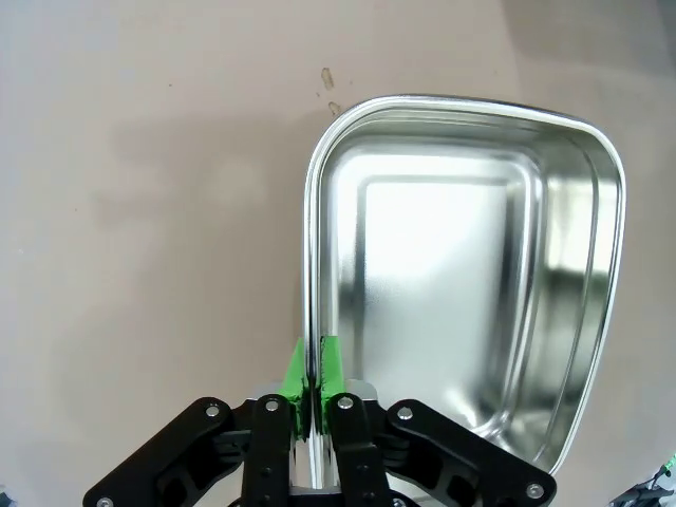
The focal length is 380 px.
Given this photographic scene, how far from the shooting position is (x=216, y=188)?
0.550 feet

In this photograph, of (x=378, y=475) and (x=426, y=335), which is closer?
(x=378, y=475)

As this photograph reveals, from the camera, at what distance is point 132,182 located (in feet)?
0.529

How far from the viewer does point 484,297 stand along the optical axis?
19.0cm

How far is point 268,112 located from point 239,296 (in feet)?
0.289

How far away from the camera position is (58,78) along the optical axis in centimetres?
14.1

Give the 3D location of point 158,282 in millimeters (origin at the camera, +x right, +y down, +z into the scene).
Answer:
(-88, 12, 175)

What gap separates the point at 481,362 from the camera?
200mm

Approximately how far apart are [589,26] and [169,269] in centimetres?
28.1

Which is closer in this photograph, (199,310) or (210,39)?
(210,39)

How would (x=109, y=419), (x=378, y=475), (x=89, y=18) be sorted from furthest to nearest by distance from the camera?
(x=109, y=419)
(x=89, y=18)
(x=378, y=475)

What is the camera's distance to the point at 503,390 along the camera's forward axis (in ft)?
0.670

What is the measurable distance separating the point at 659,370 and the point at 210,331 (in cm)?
36.8

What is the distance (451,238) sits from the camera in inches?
7.12

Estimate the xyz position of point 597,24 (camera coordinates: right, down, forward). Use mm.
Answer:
(164, -148, 169)

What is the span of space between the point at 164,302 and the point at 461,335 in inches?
6.08

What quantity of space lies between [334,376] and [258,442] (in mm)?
40

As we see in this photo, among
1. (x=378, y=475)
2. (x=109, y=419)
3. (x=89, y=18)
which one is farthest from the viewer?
(x=109, y=419)

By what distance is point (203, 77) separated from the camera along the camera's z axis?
0.506 feet

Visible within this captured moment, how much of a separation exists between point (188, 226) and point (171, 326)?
0.174ft

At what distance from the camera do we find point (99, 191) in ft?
0.523

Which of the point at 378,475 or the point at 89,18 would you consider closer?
the point at 378,475

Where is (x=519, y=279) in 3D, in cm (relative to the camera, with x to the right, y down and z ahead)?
(9.6, 1.1, 18.9)
